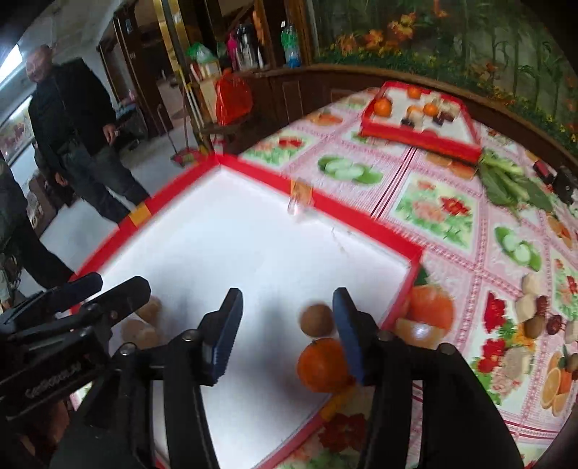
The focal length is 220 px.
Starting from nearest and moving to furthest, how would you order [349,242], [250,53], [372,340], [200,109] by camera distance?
[372,340] → [349,242] → [250,53] → [200,109]

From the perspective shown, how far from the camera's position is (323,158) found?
0.920 feet

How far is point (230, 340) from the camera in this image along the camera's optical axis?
3.43 inches

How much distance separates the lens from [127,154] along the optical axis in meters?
2.800

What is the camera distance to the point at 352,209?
0.176 meters

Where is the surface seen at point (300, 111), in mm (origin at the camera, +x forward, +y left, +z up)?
(1243, -89, 801)

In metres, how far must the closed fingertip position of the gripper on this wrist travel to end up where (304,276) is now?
0.044

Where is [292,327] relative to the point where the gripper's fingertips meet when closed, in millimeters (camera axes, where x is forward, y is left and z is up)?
(17, -3, -26)

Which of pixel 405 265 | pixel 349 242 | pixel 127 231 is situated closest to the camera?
pixel 405 265

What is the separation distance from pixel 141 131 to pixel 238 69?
259.6cm

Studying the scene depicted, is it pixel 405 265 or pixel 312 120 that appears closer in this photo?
pixel 405 265

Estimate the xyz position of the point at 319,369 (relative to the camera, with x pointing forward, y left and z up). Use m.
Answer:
(0.101, -0.017, -0.069)

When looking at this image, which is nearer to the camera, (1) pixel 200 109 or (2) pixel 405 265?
(2) pixel 405 265

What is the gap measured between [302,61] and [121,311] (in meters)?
1.421

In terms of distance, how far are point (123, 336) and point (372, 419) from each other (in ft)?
0.557

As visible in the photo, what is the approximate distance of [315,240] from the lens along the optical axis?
7.55 inches

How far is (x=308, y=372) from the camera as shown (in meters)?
0.103

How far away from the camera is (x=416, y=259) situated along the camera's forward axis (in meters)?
0.147

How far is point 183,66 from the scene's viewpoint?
128.6 centimetres

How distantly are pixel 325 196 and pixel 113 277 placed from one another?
0.240 metres

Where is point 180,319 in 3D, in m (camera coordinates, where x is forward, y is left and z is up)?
(0.156, 0.085, -0.065)

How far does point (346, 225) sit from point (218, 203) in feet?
0.453

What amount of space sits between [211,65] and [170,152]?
1.359 metres

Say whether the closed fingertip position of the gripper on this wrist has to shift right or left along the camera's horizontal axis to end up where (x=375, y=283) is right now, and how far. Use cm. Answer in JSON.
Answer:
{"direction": "right", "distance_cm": 6.8}

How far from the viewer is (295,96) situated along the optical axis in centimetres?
116.4

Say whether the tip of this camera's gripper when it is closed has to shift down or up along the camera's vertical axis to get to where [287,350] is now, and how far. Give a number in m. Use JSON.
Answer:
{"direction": "down", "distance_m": 0.039}

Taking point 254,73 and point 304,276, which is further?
point 254,73
